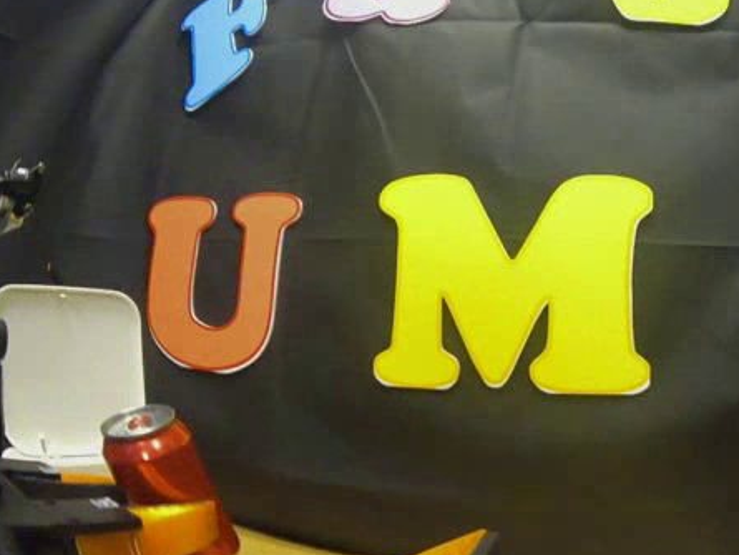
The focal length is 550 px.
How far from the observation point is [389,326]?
741 millimetres

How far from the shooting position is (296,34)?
88.1 centimetres

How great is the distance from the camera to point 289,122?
85.5cm

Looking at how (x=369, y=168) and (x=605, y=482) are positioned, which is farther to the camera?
(x=369, y=168)

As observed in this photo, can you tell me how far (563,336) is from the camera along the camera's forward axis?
2.098 feet

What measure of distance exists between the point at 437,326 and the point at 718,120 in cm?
51.9

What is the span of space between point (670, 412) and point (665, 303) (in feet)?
0.542

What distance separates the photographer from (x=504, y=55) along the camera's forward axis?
753mm

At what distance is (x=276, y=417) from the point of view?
31.41 inches

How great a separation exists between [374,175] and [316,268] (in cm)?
17.3

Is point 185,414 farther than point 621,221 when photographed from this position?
Yes

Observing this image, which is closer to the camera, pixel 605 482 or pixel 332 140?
pixel 605 482

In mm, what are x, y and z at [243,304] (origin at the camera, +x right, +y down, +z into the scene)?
(-207, 45, 838)

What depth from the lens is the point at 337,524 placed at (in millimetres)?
779

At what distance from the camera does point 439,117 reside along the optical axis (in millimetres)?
761

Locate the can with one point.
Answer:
(165, 482)

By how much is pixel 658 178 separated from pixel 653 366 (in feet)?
0.952

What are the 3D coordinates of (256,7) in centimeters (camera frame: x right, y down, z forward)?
(-29.9, -58.3, 94.3)
